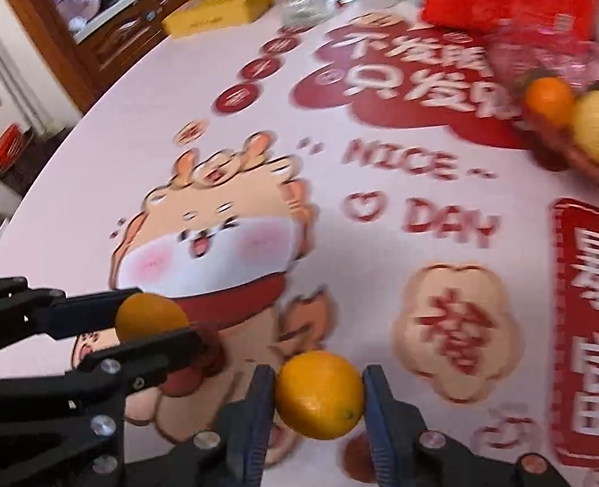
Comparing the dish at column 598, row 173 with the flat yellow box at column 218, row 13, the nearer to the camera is the dish.
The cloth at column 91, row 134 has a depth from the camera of 16 in.
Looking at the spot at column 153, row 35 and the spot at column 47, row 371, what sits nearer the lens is the spot at column 47, row 371.
